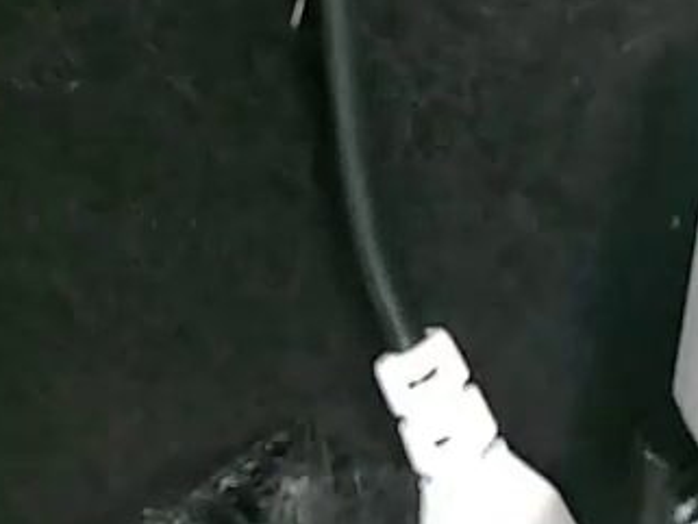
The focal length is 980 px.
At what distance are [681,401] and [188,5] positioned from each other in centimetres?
6.8

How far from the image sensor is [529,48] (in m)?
0.102

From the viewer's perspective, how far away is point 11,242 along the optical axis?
111 millimetres

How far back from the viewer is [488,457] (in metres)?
0.117

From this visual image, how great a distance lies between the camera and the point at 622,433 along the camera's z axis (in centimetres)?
11.8

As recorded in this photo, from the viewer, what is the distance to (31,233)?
4.37 inches

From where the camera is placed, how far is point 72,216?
0.110 meters

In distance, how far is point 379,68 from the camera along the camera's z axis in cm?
10.3

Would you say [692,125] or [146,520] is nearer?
[692,125]

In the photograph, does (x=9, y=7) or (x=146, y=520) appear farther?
(x=146, y=520)

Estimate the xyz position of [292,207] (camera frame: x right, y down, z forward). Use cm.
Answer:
(-0.6, -0.6, 10.9)

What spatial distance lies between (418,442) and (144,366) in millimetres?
33

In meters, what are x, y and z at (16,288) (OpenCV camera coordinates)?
(-0.037, 0.003, 0.113)

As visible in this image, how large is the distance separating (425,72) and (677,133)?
2.8cm

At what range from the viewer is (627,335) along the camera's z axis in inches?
4.45

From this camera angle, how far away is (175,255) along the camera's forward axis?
0.365 ft

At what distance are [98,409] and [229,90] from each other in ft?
0.137

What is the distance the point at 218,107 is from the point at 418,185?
0.023 meters

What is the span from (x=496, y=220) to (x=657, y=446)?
35 millimetres

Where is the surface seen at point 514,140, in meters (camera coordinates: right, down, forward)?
(0.018, -0.013, 0.105)
